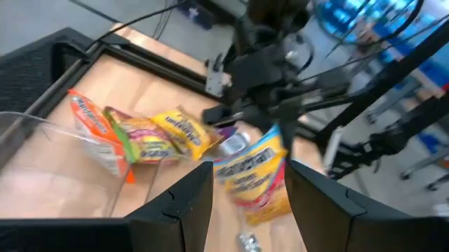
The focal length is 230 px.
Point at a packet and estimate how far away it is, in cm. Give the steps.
Location: (248, 171)
Endpoints: (245, 148), (284, 214)
Span in the image = √((284 − 245)² + (214 − 148)²) = 77 px
Actual span ≈ 9.0 cm
Depth = focal length × actual span / span in the image = 230 × 9.0 / 77 = 26.9 cm
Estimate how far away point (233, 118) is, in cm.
29.3
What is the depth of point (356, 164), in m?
0.874
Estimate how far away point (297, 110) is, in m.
0.258
